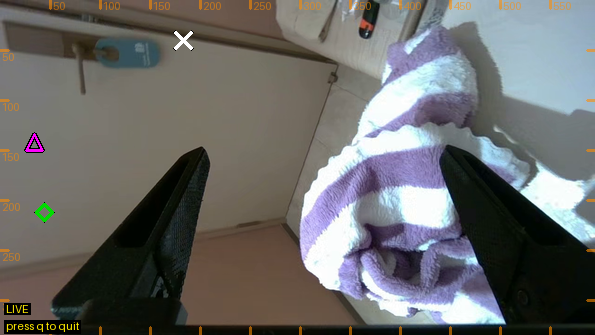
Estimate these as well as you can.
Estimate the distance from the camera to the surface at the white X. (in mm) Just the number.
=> 1039
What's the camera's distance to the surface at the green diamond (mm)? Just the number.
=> 1149
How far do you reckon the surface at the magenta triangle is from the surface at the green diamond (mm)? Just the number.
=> 305
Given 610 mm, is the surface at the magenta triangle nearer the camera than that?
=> Nope.
